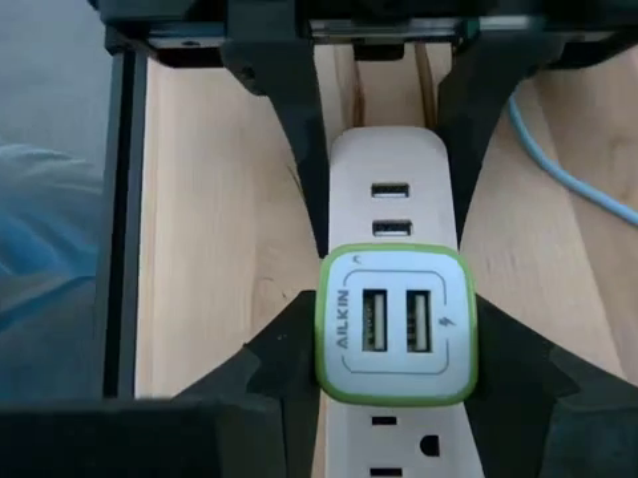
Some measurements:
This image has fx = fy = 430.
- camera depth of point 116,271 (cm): 19.7
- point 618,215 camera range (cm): 17.2
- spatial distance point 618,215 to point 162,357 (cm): 19.8
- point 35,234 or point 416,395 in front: point 416,395
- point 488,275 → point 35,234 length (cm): 53.5
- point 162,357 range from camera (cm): 17.8
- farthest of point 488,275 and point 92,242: point 92,242
